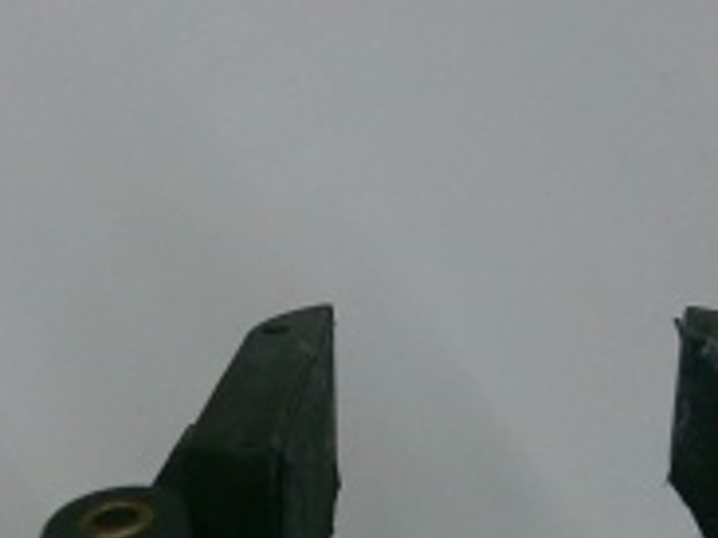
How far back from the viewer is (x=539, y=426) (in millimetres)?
234

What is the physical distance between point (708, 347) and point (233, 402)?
5.2 cm

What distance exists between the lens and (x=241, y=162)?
9.74 inches

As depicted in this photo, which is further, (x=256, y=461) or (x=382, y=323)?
(x=382, y=323)

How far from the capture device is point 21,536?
7.32 inches

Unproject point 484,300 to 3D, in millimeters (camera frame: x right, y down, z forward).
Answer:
(37, 9, 249)

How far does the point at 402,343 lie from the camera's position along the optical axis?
0.23 meters

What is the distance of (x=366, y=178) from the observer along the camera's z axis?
0.845 feet

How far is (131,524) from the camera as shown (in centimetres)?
6.8

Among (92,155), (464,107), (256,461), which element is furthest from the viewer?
(464,107)

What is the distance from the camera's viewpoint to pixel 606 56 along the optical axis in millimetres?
317

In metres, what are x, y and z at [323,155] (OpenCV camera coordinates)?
(-0.010, -0.033, 0.257)

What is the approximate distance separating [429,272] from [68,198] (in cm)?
9.9

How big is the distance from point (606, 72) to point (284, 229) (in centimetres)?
14.6

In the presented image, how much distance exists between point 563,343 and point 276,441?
0.626 feet

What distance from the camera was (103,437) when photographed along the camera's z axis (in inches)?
7.90

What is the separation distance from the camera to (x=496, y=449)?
227mm

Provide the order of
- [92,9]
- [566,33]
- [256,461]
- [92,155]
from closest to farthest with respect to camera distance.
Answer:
[256,461], [92,155], [92,9], [566,33]

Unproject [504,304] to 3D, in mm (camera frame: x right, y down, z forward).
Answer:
(44, 11, 251)

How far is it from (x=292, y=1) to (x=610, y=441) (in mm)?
170

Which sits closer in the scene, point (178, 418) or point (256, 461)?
point (256, 461)

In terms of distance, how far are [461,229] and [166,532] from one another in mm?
201

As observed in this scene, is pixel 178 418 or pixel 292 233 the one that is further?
pixel 292 233
